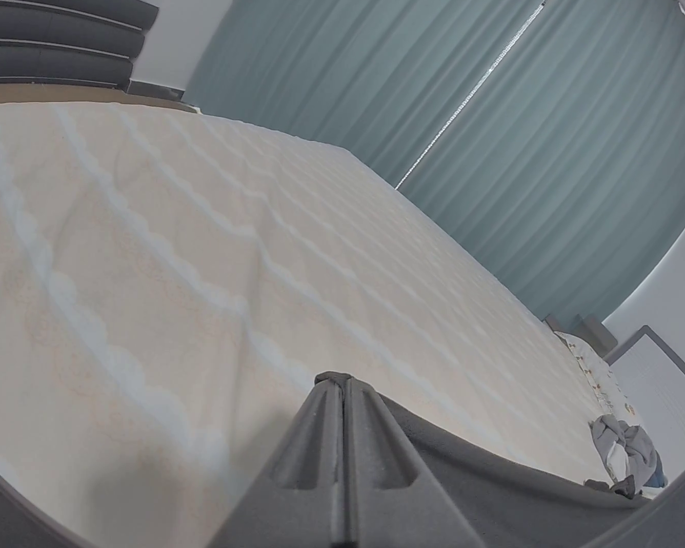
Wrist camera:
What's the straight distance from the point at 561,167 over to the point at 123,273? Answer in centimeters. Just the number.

176.3

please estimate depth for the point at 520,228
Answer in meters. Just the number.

1.338

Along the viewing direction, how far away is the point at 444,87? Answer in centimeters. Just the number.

115.0

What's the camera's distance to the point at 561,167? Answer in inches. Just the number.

44.4

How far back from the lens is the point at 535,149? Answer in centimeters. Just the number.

113.9

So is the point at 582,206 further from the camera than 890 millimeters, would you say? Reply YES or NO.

YES

